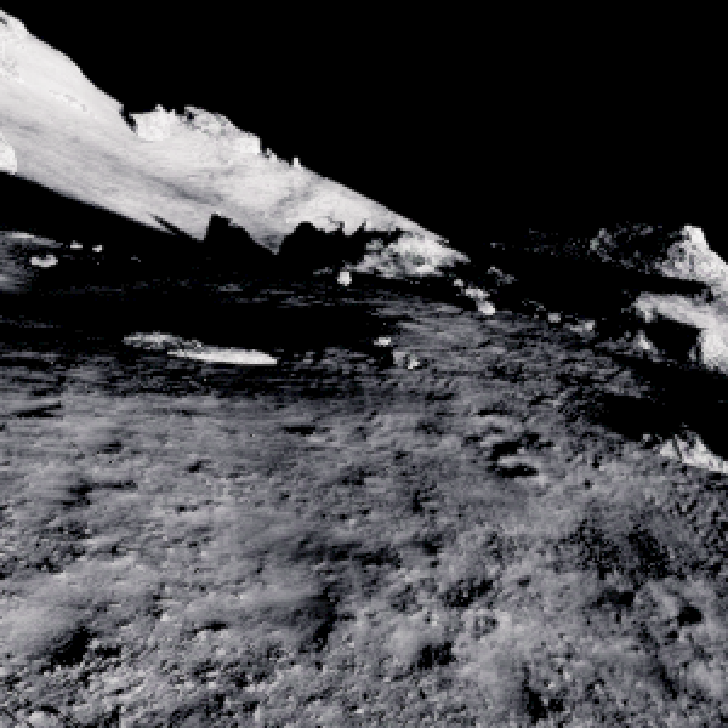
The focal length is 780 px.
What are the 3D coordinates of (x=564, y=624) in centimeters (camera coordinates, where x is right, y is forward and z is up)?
(240, 892, -313)

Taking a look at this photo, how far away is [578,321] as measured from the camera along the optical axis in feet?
105

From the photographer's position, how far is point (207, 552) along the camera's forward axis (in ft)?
26.3

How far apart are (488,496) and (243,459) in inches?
161

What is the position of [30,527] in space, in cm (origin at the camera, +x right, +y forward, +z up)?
(-304, 739, -154)

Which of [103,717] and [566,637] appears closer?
[103,717]

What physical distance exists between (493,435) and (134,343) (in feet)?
24.4

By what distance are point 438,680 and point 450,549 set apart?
2953 millimetres

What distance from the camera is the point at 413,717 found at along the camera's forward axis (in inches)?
250

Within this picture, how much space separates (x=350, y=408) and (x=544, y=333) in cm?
1627

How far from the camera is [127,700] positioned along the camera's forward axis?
5.62 meters

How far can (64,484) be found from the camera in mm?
8454

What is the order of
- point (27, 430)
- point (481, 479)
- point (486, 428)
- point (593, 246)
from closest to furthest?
point (27, 430), point (481, 479), point (486, 428), point (593, 246)

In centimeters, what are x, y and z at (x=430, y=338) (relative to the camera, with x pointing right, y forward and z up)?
(206, 2313, 69)

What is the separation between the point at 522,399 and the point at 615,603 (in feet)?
32.1

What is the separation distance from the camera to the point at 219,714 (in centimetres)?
572

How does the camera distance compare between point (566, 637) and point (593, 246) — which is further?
point (593, 246)

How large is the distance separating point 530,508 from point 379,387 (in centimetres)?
555

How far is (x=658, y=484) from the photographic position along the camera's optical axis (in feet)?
53.2

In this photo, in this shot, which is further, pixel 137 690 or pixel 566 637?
pixel 566 637

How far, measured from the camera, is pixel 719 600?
36.9 ft

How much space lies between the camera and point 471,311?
3040 centimetres

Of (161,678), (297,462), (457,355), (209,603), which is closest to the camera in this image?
(161,678)
